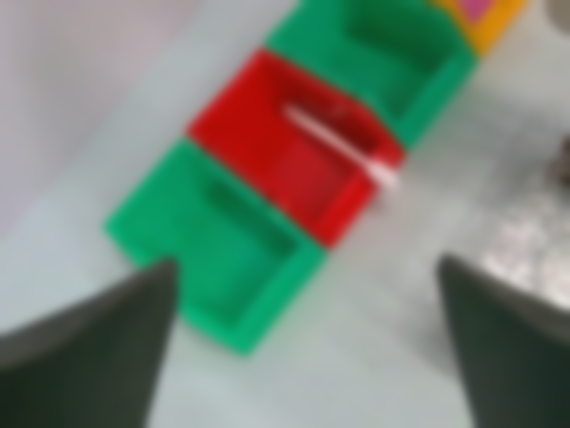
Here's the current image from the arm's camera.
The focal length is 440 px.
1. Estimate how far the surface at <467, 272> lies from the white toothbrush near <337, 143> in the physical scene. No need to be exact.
Straight line: 32 centimeters.
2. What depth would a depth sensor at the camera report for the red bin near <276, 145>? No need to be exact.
50 centimeters.
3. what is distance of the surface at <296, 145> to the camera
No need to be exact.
The camera is 49 centimeters from the surface at <296, 145>.
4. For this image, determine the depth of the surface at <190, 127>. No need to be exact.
45 centimeters or so.
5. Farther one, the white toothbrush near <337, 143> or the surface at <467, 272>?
The white toothbrush near <337, 143> sits farther back.
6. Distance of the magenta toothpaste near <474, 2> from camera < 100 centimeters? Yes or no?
yes
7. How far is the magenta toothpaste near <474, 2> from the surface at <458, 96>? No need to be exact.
Looks like 9 centimeters.
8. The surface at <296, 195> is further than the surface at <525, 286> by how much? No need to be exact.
By about 10 centimeters.
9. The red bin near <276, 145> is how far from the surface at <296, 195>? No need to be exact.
About 7 centimeters, straight-line.
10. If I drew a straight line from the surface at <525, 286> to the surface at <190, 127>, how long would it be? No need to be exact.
Straight line: 35 centimeters.
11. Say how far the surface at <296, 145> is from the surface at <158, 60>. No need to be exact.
Around 26 centimeters.
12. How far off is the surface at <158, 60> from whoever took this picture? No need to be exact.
It's roughly 61 centimeters from the lens.
